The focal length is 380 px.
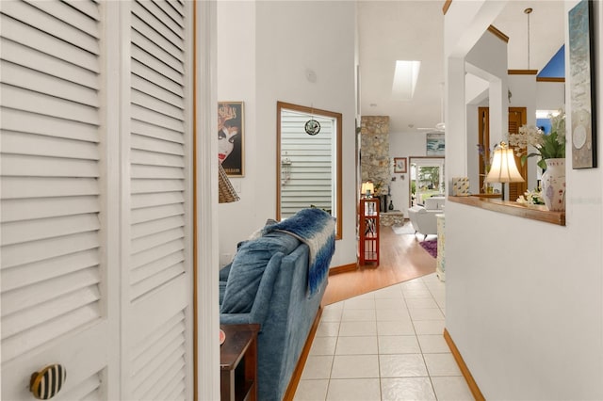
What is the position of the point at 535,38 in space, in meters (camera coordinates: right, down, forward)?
(4.26, -2.96, 7.00)

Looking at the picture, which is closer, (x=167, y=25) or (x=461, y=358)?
(x=167, y=25)

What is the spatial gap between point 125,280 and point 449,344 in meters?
2.84

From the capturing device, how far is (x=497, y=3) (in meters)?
2.08

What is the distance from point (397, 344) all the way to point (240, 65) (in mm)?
3257

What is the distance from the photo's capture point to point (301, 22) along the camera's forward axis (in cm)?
470

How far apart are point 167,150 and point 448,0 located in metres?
2.87

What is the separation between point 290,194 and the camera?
206 inches

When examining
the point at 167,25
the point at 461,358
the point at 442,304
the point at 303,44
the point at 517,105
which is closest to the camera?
the point at 167,25

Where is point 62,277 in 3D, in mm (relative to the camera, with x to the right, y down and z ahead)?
(-356, 115, 574)

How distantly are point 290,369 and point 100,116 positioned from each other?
195cm

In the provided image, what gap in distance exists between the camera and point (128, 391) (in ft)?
2.38

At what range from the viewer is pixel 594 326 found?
41.4 inches

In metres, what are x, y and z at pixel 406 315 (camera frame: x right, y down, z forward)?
(1.01, 1.11, 3.71)

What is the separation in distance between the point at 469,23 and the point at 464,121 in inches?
30.5

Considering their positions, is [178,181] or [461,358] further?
[461,358]

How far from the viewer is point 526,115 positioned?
5.66 m

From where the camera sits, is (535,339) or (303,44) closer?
(535,339)

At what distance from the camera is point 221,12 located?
4.20 meters

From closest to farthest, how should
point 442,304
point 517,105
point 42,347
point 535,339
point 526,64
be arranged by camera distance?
point 42,347 → point 535,339 → point 442,304 → point 517,105 → point 526,64

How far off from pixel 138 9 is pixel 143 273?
531 millimetres

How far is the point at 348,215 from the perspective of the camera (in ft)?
17.6

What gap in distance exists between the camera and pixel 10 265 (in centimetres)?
49
